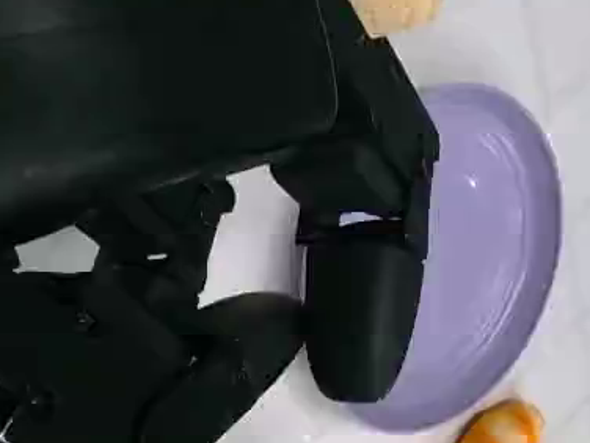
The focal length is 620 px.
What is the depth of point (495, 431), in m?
0.422
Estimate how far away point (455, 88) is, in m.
0.313
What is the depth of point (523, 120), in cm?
35.1
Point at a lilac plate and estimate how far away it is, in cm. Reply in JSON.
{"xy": [498, 205], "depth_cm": 38.0}
